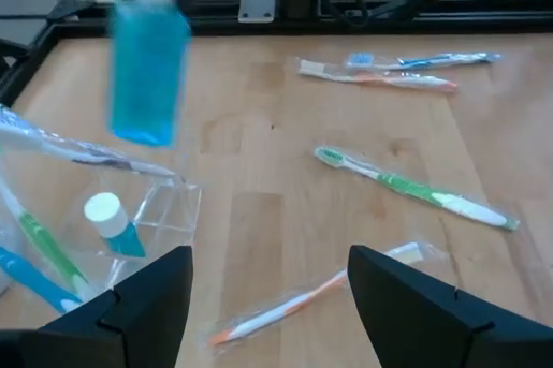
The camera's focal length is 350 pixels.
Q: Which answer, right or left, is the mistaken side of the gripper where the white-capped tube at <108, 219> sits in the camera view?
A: right
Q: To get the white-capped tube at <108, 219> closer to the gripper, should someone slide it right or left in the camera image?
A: right
